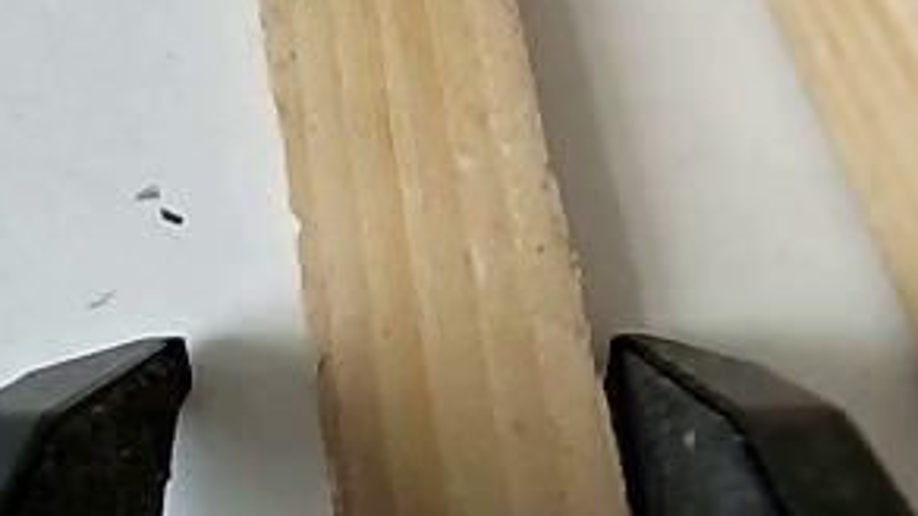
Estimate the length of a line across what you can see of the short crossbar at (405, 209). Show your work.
Real size ≈ 2.7 cm
Opposite edges: (296, 231), (555, 179)
Size in the image = √((555 − 296)² + (231 − 179)²) = 264 px
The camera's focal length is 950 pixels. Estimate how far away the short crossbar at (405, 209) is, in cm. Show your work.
Depth = focal length × real size / size in the image = 950 × 2.7 / 264 = 9.7 cm
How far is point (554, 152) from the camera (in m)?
0.114
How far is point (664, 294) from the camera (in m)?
0.109
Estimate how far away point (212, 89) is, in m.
0.114
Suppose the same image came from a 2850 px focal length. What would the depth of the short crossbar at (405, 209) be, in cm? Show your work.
Depth = focal length × real size / size in the image = 2850 × 2.7 / 264 = 29.1 cm
